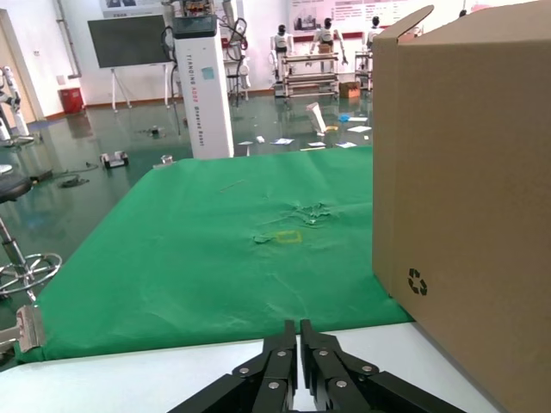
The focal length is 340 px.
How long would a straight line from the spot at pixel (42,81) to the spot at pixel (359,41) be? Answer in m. Somewhere around 5.201 metres.
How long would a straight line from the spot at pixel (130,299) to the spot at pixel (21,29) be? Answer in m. Somewhere around 6.333 metres.
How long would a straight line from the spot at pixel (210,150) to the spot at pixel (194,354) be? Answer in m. Somewhere around 2.357 metres.
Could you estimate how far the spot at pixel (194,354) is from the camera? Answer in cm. The spot at pixel (194,354) sits about 30.5 centimetres away.
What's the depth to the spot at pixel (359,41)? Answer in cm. 557.4 centimetres, roughly.
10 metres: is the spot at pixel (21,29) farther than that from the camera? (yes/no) No
